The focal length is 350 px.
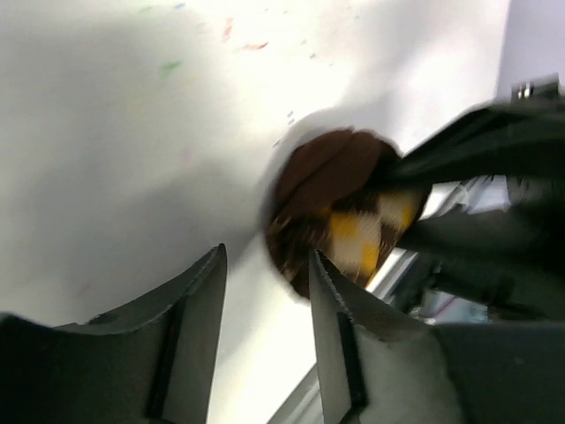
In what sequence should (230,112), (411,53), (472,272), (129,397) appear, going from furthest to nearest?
(472,272) > (411,53) > (230,112) > (129,397)

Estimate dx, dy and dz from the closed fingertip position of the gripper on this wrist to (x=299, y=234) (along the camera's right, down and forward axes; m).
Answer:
(0.014, -0.008, 0.008)

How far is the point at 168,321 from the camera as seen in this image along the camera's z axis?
7.6 centimetres

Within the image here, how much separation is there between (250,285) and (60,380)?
136 millimetres

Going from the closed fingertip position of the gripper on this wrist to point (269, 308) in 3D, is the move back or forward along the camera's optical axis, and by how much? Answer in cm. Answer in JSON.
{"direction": "forward", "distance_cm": 4.8}

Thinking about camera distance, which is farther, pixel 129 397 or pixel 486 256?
pixel 486 256

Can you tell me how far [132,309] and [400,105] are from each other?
0.251 metres

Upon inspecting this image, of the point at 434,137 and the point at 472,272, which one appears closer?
the point at 434,137

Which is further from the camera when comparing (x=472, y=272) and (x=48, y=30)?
(x=472, y=272)

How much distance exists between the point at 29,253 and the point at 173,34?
8.3cm

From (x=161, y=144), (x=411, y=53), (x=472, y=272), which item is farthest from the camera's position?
(x=472, y=272)

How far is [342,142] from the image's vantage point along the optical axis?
0.551 feet

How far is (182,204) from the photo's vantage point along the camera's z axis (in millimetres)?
136

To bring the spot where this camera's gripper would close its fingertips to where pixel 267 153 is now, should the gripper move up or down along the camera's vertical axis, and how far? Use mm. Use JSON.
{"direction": "up", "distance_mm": 47}

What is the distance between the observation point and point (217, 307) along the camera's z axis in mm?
127

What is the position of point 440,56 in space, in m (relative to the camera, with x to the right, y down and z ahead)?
(0.145, -0.144, 0.311)

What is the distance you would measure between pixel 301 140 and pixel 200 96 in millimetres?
67

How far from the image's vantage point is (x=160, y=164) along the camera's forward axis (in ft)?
0.408

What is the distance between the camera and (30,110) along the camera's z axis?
91 mm

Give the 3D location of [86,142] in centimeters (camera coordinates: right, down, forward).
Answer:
(-5.9, -2.2, 10.4)

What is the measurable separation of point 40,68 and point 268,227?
0.113m

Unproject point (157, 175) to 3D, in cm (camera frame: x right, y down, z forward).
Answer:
(-4.5, -1.4, 12.5)

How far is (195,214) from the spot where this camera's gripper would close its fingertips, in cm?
3.5

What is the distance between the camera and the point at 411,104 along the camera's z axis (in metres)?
0.286

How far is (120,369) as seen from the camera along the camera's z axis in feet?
0.177

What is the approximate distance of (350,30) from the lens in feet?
0.639

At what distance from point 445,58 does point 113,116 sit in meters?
0.317
